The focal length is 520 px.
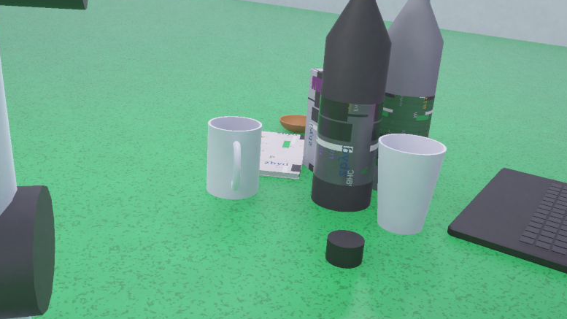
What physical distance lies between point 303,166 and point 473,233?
1.047 feet

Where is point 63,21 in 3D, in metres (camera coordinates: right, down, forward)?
(-1.090, -0.683, 2.603)

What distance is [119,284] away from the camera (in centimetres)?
53.3

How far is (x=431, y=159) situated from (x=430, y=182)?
34mm

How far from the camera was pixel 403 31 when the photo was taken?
2.397 ft

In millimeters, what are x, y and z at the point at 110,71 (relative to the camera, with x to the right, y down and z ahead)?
(-505, -258, 1536)

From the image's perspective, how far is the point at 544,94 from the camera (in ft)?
5.542

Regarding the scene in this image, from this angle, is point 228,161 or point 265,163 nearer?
point 228,161

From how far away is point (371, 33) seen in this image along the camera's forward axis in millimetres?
656

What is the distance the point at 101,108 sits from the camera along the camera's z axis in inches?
45.21

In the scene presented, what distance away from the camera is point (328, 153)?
28.06 inches

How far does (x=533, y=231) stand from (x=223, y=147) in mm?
428

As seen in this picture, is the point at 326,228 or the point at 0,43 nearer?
the point at 326,228

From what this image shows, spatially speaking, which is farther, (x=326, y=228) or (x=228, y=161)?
(x=228, y=161)

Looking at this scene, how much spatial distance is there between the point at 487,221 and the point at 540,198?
6.02 inches

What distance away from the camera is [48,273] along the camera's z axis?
363 millimetres

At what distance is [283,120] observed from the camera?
110.2 cm
